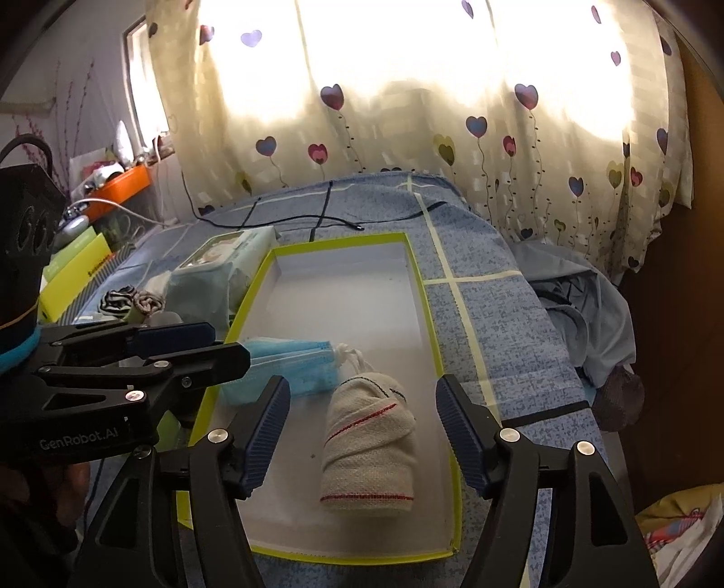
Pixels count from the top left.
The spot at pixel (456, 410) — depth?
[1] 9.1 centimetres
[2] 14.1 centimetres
[1] 9.1 centimetres
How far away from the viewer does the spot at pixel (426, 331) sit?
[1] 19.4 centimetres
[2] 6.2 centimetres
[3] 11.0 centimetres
[1] 19.4 centimetres
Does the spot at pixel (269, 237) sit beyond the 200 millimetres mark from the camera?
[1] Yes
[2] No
[1] Yes
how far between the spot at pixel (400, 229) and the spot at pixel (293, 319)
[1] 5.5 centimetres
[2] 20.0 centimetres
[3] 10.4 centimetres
[2] 20.0 centimetres
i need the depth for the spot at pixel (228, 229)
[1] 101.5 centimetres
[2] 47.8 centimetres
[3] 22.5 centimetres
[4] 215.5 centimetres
[2] 47.8 centimetres
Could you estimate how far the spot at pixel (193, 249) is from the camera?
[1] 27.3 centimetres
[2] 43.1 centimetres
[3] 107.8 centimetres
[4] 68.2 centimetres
[2] 43.1 centimetres
